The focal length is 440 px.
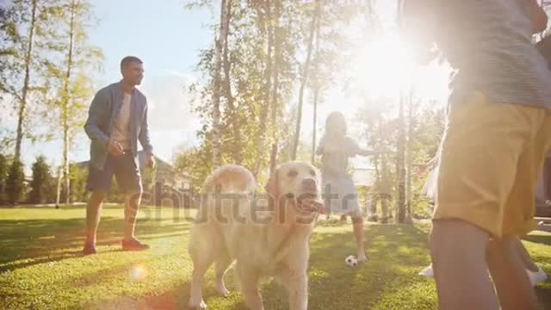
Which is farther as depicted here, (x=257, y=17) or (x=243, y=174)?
(x=257, y=17)

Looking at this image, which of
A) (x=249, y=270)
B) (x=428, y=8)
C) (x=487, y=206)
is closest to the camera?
(x=487, y=206)

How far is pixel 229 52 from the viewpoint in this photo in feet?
69.8

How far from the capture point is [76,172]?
3831 centimetres

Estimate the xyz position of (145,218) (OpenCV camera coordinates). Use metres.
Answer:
(-5.45, 2.64, 18.38)

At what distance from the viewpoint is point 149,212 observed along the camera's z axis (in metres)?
25.1

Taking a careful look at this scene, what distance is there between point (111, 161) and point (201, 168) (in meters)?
15.6

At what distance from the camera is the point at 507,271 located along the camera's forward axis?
1.90 metres

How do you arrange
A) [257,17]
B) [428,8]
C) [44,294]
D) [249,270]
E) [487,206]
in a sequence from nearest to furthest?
1. [487,206]
2. [428,8]
3. [249,270]
4. [44,294]
5. [257,17]

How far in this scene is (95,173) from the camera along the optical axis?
6617 mm

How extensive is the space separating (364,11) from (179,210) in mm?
16040

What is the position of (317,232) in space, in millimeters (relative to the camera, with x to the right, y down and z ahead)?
(1134, 2093, 11945)

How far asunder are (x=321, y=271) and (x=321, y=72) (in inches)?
757

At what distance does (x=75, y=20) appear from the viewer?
29.5 meters

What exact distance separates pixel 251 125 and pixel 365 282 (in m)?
16.1

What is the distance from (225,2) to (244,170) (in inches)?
531

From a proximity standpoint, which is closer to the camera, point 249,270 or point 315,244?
point 249,270

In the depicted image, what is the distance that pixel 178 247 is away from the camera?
8117 millimetres

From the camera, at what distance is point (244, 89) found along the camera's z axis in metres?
21.2

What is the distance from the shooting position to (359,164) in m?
38.2

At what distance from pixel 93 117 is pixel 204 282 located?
3.24 meters

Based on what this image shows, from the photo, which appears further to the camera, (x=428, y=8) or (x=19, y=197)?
(x=19, y=197)

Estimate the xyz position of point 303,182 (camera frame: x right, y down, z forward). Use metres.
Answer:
(0.24, 0.23, 3.77)
